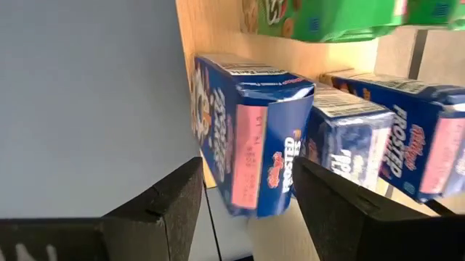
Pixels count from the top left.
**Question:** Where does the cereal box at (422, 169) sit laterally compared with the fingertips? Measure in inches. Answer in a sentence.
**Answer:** Taken left-right from the claw, the cereal box at (422, 169) is located 4.6 in right.

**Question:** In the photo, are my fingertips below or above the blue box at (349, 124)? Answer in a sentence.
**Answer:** The fingertips appear below the blue box at (349, 124) in the photo.

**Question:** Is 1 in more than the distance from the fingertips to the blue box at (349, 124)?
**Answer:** no

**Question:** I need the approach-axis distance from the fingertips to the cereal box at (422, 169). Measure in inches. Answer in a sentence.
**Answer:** The fingertips would draw even with the cereal box at (422, 169) after a forward move of 1.6 in.

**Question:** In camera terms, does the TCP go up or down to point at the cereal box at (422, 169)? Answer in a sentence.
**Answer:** In the camera picture, the vertical way to aim at the cereal box at (422, 169) is down.

